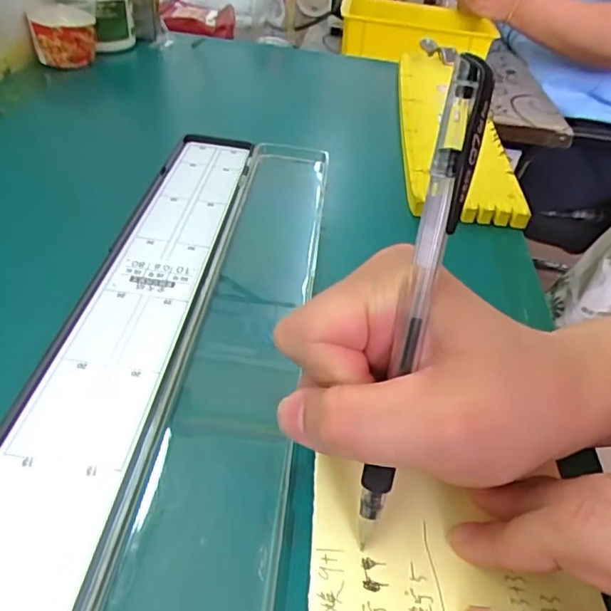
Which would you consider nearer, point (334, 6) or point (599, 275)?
point (334, 6)

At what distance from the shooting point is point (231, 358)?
1053 mm

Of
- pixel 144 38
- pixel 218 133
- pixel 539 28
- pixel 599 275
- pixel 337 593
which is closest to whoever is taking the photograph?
pixel 337 593

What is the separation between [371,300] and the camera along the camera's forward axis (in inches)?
6.96

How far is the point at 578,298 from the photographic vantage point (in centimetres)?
110.6

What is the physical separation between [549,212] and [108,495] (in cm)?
108.2

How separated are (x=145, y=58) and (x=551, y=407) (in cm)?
56.5

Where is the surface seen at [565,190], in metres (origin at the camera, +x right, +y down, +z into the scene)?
(0.494, -0.218, 1.053)

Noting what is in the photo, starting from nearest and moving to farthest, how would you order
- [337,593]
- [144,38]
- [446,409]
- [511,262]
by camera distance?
[446,409]
[337,593]
[511,262]
[144,38]

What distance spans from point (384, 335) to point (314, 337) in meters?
0.023

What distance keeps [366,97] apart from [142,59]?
282 mm

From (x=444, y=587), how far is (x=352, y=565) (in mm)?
32

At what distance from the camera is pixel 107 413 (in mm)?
225

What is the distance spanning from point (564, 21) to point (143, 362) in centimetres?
91.8

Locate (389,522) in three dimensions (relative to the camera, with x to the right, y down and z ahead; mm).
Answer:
(31, 81, 206)

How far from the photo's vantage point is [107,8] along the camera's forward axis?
20.91 inches

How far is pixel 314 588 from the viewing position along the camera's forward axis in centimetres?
18.5

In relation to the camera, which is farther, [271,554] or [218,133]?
[218,133]

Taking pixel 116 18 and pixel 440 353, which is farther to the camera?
pixel 116 18

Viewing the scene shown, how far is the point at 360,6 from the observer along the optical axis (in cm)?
84.2

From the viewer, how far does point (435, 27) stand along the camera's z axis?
0.801 m

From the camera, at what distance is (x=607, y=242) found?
1.024 metres

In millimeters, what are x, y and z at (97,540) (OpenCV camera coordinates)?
(-70, 79, 187)
